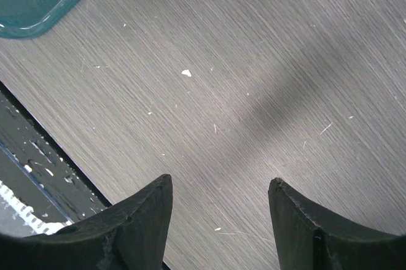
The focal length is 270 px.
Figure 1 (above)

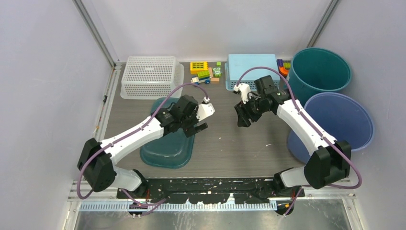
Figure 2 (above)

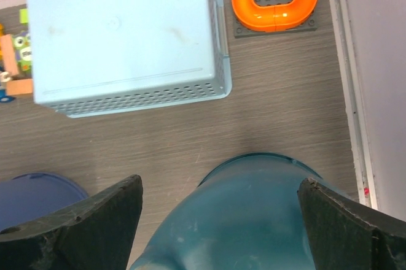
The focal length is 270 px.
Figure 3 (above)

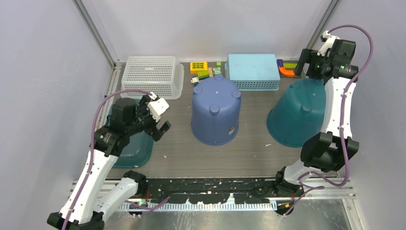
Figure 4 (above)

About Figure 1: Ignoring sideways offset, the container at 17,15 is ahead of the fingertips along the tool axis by 0.227m.
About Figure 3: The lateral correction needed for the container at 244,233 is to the right.
